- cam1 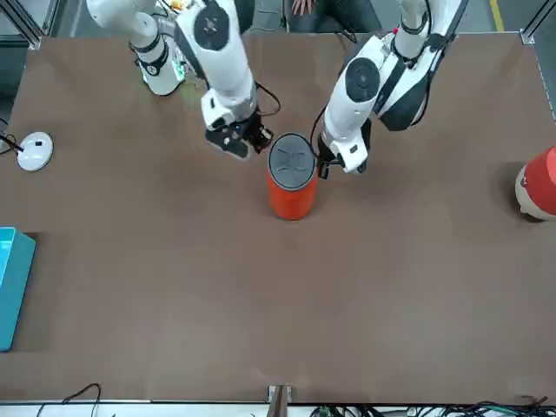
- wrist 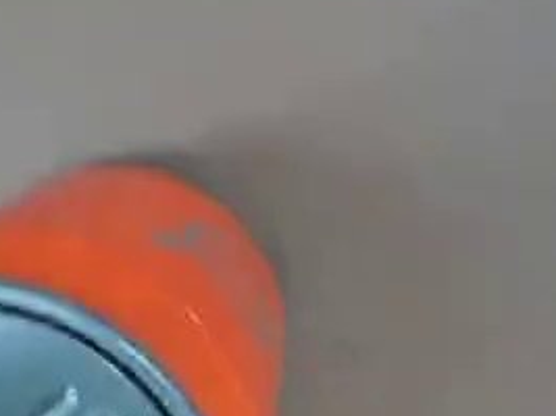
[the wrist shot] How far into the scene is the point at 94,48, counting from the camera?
~41.9 centimeters
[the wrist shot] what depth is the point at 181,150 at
~42.7 centimeters
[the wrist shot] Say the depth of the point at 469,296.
~43.6 centimeters
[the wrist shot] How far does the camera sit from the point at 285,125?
~42.3 centimeters
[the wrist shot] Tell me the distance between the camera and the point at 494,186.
~42.5 centimeters
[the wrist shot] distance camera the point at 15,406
~23.2 centimeters
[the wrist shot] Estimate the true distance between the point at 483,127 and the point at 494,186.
~3.1 centimeters
